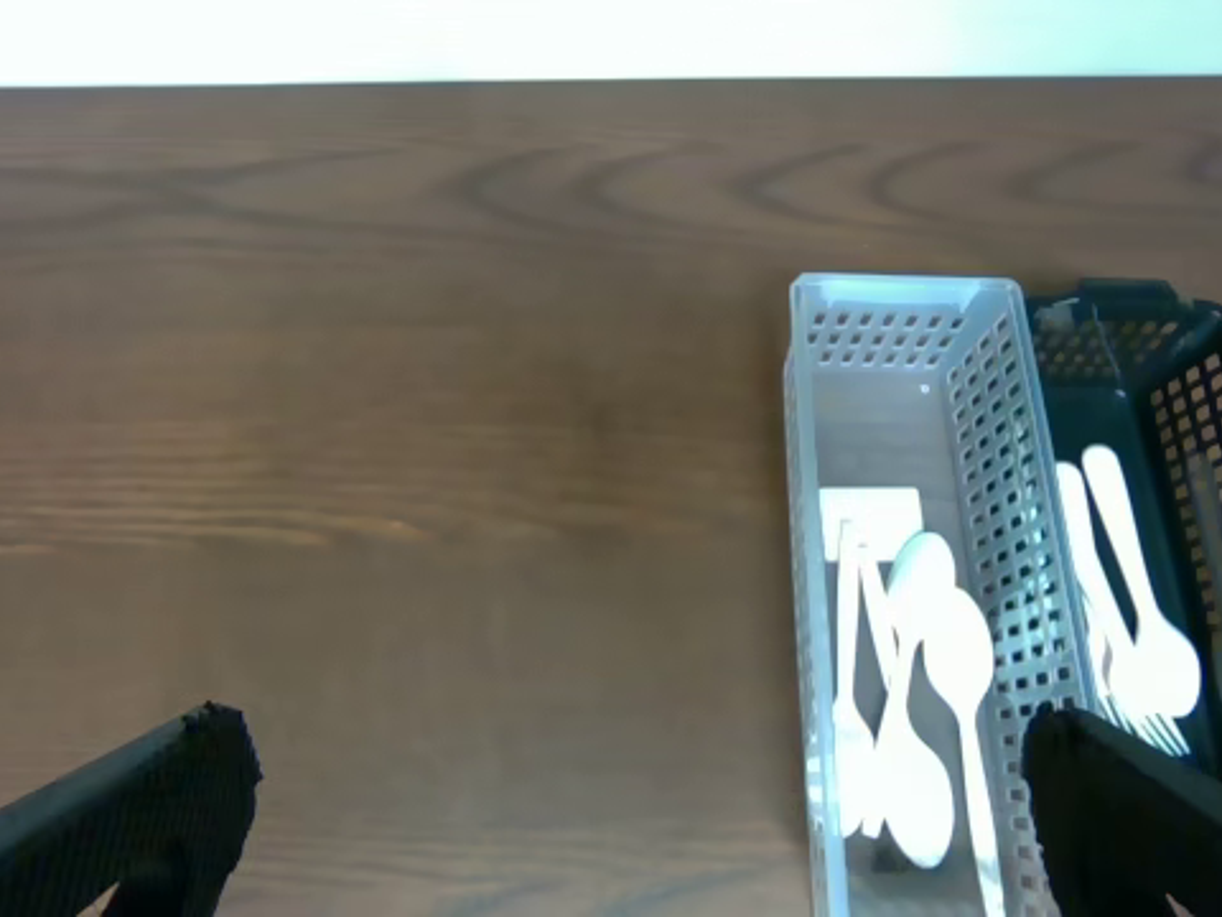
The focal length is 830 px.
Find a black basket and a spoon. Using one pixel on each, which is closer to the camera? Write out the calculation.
Black basket: at (1149, 383), depth: about 50.0 cm
Spoon: at (1167, 653), depth: about 45.0 cm
Compare the depths: 45.0 < 50.0
Closer: spoon
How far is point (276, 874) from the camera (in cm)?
41.4
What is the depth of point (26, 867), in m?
0.063
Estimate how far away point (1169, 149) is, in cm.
60.5
